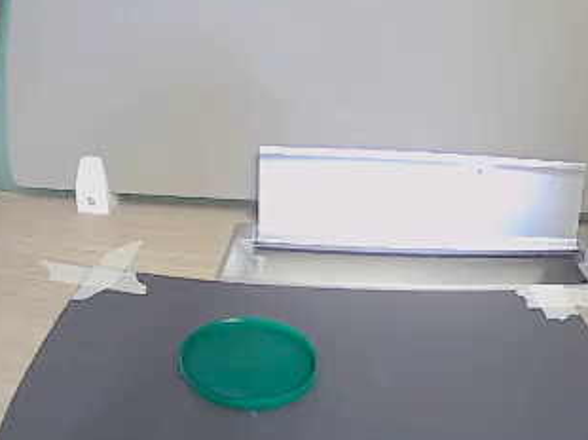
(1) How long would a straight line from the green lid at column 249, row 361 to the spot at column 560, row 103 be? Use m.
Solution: The distance is about 0.370 m.
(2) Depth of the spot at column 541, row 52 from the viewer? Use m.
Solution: 0.437 m.
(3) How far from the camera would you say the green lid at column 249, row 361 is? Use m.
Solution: It's about 0.322 m away.
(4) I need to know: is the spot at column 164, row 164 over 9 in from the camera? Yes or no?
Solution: Yes
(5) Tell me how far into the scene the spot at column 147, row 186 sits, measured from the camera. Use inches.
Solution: It's 20.9 in away.
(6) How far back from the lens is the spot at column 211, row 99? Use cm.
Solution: The depth is 48.5 cm.
